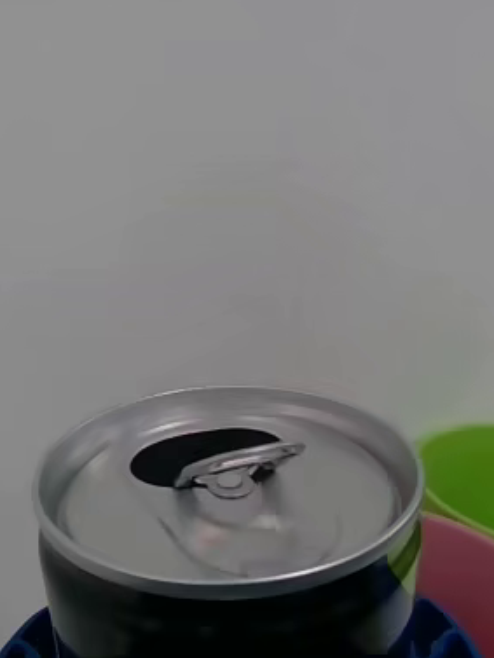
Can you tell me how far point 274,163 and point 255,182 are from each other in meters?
0.014

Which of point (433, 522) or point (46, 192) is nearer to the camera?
point (46, 192)

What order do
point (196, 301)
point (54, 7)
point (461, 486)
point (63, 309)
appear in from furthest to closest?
point (461, 486), point (196, 301), point (63, 309), point (54, 7)

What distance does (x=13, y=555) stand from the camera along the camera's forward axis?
279mm

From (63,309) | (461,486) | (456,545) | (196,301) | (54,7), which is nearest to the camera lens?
(54,7)

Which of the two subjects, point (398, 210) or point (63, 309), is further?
point (398, 210)

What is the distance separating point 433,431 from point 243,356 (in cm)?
20.9

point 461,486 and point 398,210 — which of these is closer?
point 398,210

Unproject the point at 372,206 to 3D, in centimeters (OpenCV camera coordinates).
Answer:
(6.7, -6.5, 37.3)

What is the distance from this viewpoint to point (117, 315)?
0.933 feet

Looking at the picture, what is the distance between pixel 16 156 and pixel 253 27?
0.118 meters

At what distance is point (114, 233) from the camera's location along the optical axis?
0.274m

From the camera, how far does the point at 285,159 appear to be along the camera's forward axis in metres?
0.323

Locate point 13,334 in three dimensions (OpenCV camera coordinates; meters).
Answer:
(-0.087, 0.002, 0.256)

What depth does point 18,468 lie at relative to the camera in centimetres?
27.0

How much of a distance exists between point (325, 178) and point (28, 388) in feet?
0.576

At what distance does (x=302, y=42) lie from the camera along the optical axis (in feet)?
1.029

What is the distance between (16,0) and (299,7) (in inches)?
5.08

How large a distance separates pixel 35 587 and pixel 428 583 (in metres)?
0.225

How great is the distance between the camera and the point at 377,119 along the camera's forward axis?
359mm

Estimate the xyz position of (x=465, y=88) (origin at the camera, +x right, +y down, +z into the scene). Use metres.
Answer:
(0.125, -0.137, 0.401)

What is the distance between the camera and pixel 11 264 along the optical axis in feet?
0.818

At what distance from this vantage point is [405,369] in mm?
437
